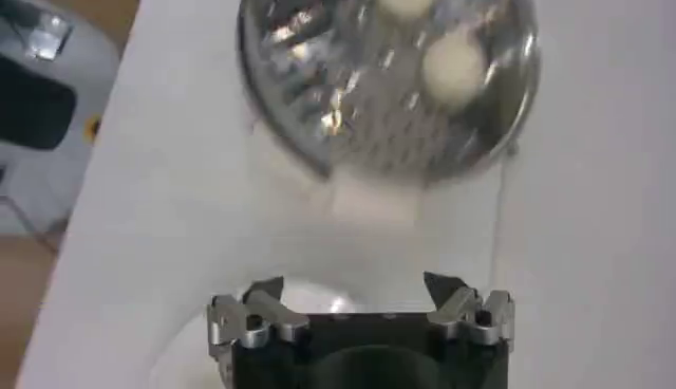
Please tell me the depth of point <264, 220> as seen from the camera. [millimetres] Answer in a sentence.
From where the picture was taken, point <264, 220> is about 456 millimetres away.
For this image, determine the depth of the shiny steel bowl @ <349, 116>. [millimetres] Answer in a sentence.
In camera coordinates, the shiny steel bowl @ <349, 116> has a depth of 355 millimetres.
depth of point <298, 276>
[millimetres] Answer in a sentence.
Relative to the camera, point <298, 276> sits at a depth of 460 millimetres.
